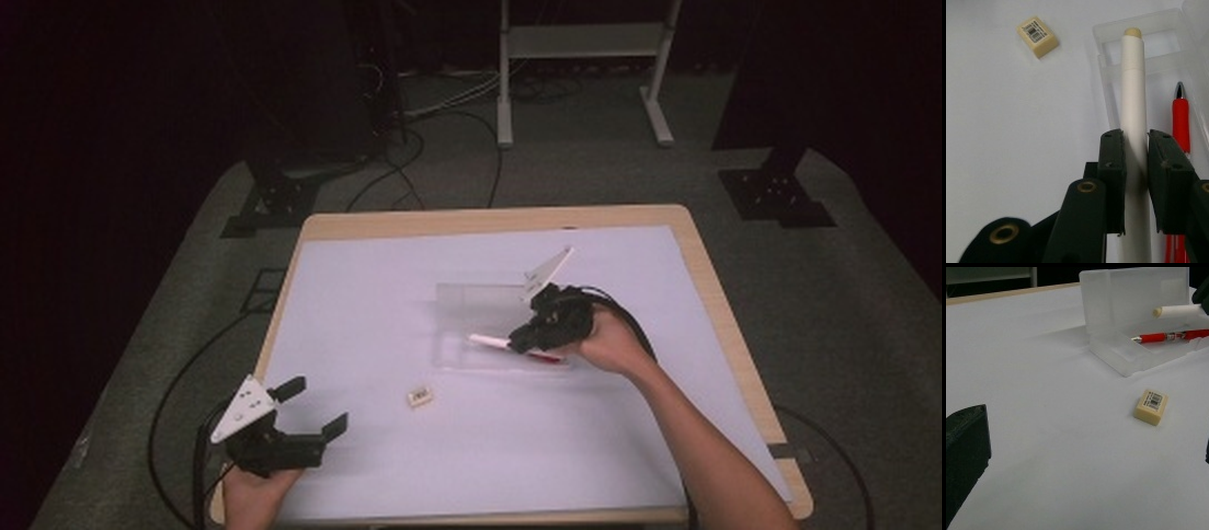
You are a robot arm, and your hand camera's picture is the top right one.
Next: overall length of the small cream eraser located at <1038, 36>.
34 mm
Tell me how wide the small cream eraser located at <1038, 36> is.
23 mm
depth check: the small cream eraser located at <1038, 36> vs the white pen located at <1134, 82>, which is farther
the small cream eraser
